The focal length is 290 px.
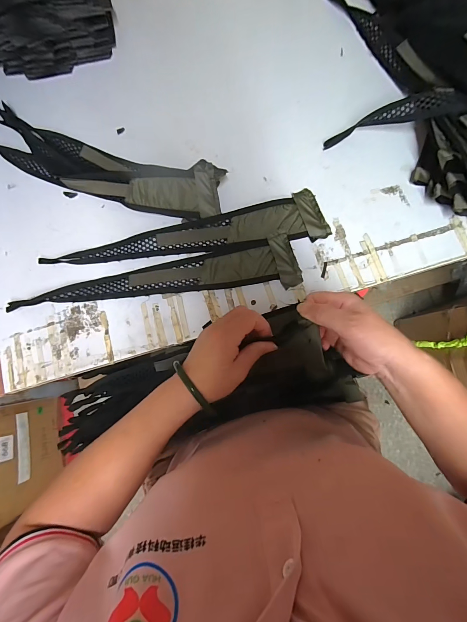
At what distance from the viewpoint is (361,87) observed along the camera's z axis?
0.521 meters

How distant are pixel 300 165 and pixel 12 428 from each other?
1093mm

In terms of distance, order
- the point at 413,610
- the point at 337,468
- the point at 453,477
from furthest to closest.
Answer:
1. the point at 453,477
2. the point at 337,468
3. the point at 413,610

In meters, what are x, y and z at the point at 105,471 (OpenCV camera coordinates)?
(-0.128, 0.160, 0.293)

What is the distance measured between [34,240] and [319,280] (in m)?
0.503

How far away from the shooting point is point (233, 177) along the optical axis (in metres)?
0.518

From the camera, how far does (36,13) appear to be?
0.486m

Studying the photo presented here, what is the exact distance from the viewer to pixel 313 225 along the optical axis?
0.484 metres

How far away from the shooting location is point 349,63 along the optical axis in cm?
53.4

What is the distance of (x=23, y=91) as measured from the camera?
57.1 cm

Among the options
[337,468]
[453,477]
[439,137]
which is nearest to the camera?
[337,468]

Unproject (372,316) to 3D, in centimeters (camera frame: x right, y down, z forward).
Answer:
(14.0, 0.5, 29.8)

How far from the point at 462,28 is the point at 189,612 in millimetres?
713

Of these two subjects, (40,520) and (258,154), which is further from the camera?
(258,154)

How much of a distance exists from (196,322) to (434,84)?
0.536m

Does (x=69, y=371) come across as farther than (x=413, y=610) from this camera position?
Yes

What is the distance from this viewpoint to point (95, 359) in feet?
1.573

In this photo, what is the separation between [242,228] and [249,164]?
0.128 metres

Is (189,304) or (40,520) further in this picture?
(189,304)

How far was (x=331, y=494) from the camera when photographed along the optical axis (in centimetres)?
22.9

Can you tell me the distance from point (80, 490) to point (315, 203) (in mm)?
498

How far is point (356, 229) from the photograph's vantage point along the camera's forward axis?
19.16 inches

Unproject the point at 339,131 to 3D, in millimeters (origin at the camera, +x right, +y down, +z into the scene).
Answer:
(184, -310, 509)
